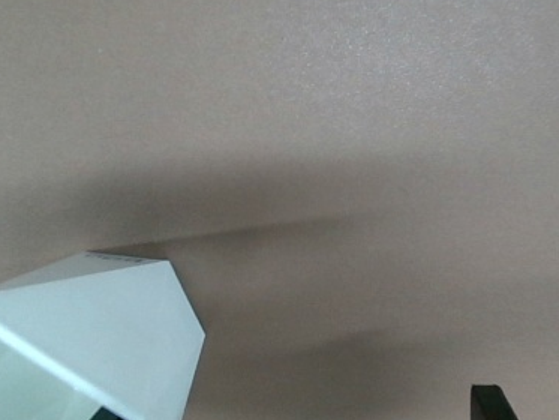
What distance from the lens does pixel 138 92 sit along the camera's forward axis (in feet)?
0.642

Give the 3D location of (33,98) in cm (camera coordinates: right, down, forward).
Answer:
(-8.0, -3.7, 19.8)

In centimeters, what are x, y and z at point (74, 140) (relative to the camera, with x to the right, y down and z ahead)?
(-6.7, -2.3, 19.9)

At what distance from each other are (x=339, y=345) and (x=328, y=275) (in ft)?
0.084

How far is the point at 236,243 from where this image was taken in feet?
0.662

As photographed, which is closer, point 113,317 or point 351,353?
point 113,317

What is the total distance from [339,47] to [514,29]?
59 millimetres

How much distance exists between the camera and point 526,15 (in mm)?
184

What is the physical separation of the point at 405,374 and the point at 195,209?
93 millimetres

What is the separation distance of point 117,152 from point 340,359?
4.08 inches

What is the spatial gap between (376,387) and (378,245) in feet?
0.168

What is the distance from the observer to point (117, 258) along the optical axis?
0.649 ft

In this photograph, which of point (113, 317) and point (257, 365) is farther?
point (257, 365)

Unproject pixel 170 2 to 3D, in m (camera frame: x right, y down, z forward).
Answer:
(-0.035, -0.068, 0.191)

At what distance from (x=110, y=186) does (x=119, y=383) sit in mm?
83

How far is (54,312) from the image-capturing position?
5.46 inches

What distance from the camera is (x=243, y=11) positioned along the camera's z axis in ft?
0.622

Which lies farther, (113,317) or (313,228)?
(313,228)

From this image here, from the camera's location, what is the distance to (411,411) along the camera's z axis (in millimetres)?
205

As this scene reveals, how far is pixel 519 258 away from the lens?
0.195m

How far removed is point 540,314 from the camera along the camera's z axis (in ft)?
0.647
